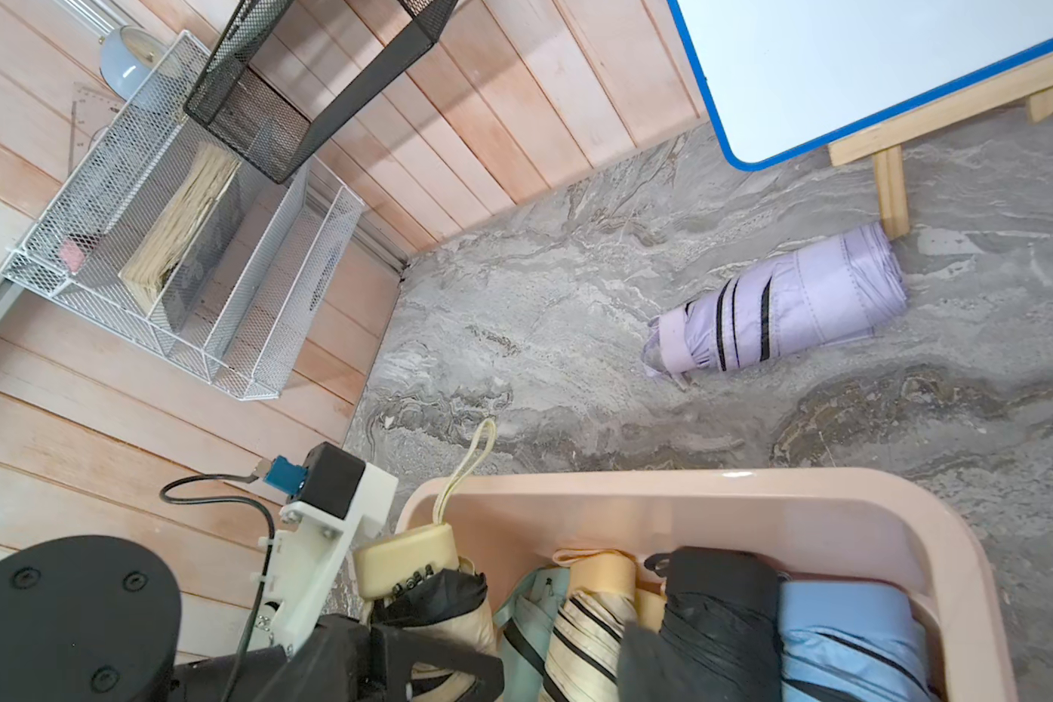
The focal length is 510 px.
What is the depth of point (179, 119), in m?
0.62
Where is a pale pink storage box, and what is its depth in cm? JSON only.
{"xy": [965, 547], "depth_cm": 15.8}
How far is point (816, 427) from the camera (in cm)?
33.7
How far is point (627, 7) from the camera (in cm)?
52.1
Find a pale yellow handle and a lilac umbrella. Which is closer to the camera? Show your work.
Pale yellow handle: at (411, 555), depth ~ 24.2 cm
Lilac umbrella: at (782, 304), depth ~ 35.1 cm
Depths: 24.2 < 35.1
Closer to the camera: pale yellow handle
